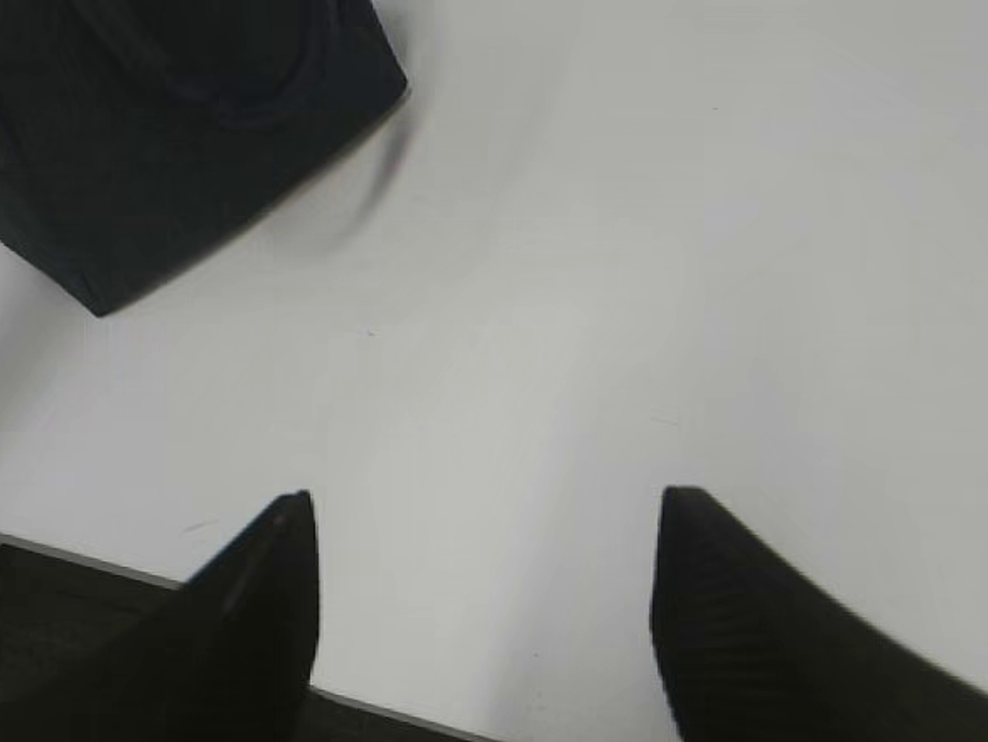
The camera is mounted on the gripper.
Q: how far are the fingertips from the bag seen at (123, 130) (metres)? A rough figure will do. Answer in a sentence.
The distance from the fingertips to the bag seen at (123, 130) is 0.32 m.
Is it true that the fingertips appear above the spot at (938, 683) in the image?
Yes.
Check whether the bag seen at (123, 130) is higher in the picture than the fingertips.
Yes.
